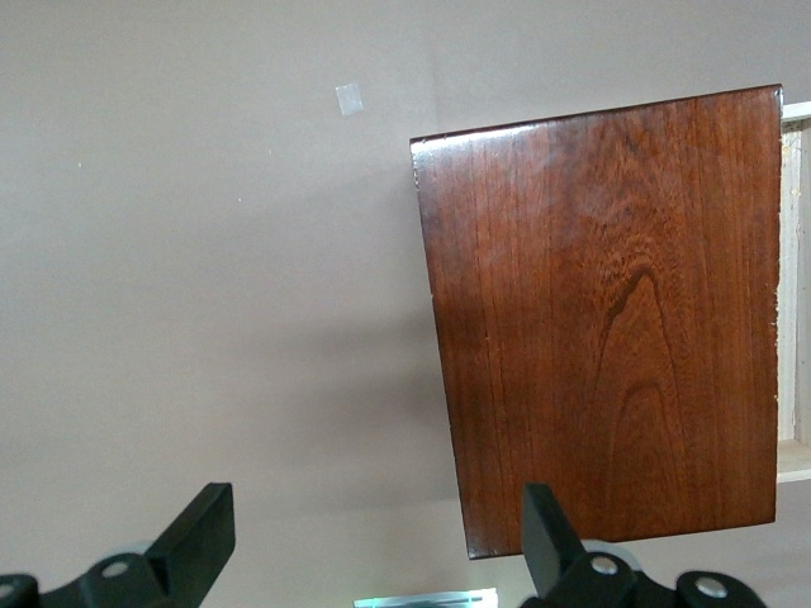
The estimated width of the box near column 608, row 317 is 25.3 cm.
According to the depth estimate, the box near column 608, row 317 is 36.5 cm from the camera.
